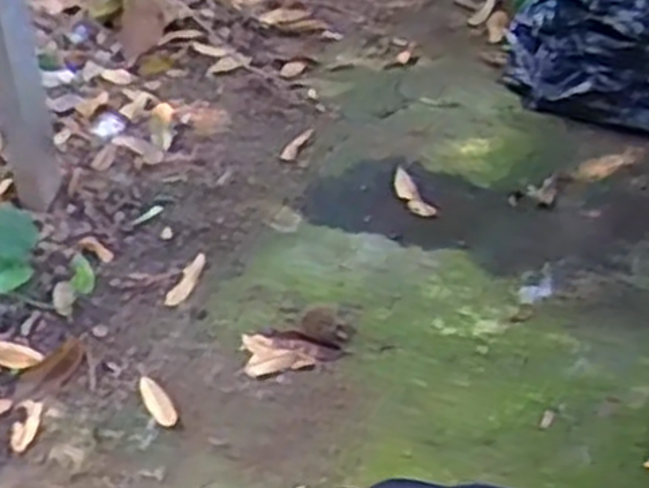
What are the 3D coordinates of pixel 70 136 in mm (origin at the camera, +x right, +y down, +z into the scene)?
(-386, -163, 1549)

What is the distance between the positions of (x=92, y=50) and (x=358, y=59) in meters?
0.450

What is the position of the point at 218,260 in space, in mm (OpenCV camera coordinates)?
(-138, 22, 1325)

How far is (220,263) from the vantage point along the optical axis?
1.320 meters

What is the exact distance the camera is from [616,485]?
1003mm

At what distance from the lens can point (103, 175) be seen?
1473 mm

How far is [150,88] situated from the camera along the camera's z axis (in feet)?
5.485

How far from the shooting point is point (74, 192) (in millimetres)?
1427

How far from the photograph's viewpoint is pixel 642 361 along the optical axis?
111.2 cm

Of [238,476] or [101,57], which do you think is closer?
[238,476]

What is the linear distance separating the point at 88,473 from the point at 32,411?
0.123 meters

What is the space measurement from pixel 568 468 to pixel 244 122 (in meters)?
0.794

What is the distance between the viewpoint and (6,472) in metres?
1.095

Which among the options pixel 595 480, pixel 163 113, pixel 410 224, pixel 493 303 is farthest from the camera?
pixel 163 113

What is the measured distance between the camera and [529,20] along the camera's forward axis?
148.1 cm

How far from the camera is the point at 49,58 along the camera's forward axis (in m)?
1.694

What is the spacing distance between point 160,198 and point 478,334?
20.52 inches

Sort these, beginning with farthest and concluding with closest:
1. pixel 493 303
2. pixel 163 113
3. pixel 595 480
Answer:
pixel 163 113 > pixel 493 303 > pixel 595 480

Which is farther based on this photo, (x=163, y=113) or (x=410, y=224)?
(x=163, y=113)

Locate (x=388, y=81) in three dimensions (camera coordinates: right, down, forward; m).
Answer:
(0.104, -0.264, 1.652)

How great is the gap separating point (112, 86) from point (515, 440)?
0.936 metres

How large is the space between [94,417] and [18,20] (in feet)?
1.647
